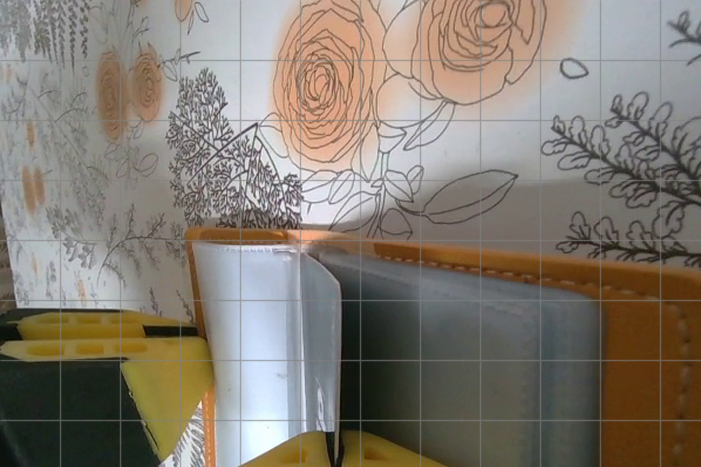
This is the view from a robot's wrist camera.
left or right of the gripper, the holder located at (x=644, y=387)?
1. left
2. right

2. right

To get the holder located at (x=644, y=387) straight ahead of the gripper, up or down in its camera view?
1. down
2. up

2. up

